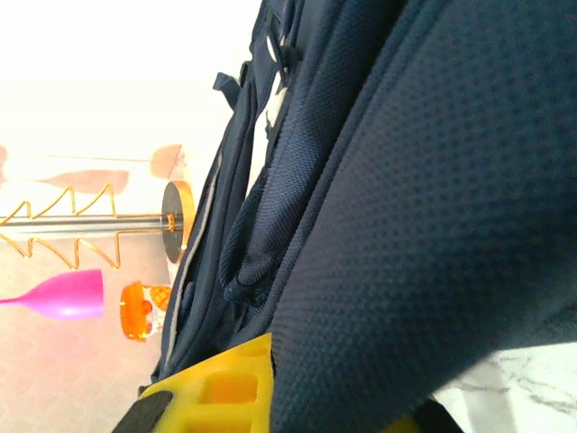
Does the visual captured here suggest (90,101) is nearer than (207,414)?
No

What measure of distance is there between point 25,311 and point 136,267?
21.8 cm

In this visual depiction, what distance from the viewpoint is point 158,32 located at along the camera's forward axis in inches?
17.99

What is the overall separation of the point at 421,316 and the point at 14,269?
0.863 meters

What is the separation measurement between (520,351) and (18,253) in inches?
33.63

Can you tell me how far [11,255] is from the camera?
706mm

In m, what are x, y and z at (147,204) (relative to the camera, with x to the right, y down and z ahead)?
(-0.326, -0.035, 0.819)

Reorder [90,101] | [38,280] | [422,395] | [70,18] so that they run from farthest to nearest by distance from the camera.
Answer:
[38,280] > [90,101] > [70,18] > [422,395]

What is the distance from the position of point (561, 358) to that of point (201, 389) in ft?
0.603

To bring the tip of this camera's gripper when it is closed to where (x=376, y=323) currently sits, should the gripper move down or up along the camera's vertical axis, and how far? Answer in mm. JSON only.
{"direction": "up", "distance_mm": 21}

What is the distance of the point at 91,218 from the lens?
2.531 feet

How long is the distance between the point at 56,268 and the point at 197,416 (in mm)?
826

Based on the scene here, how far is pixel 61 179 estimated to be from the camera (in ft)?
2.139

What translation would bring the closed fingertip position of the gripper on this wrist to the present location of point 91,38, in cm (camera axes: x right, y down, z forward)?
(-24.4, -26.0, 34.1)

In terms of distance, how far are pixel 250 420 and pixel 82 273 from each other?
25.41 inches

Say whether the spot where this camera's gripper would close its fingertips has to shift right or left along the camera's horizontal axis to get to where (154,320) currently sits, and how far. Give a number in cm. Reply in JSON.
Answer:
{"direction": "left", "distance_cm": 21.0}

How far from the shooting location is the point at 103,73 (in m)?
0.484

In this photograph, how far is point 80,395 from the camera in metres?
0.643

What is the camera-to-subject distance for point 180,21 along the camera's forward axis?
0.452 metres

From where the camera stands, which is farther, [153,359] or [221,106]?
[153,359]

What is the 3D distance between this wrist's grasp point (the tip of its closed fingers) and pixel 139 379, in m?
0.732

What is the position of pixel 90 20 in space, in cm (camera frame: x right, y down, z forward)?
(-23.3, -23.5, 41.5)

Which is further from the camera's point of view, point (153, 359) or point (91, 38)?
point (153, 359)

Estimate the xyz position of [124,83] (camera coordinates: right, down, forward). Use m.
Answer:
(-0.237, -0.197, 0.510)

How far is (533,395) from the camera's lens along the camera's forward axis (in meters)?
0.180

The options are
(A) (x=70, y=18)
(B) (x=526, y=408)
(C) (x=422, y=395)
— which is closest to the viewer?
(C) (x=422, y=395)

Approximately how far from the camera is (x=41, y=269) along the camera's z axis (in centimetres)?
72.0
